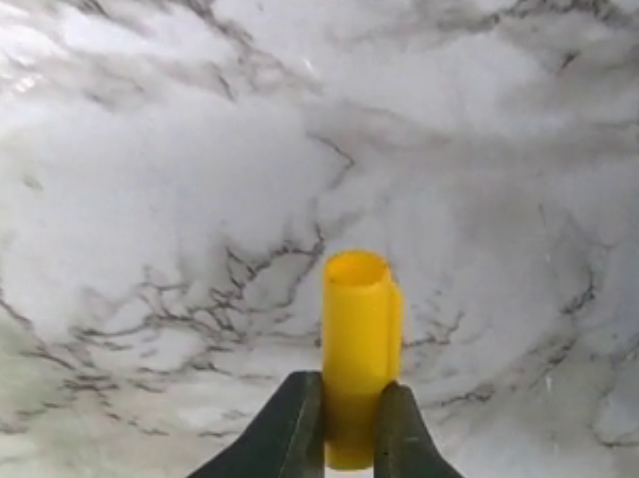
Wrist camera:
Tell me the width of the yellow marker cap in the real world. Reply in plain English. My estimate is 0.5 inches.
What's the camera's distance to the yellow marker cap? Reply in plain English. It's roughly 5.1 inches from the lens.
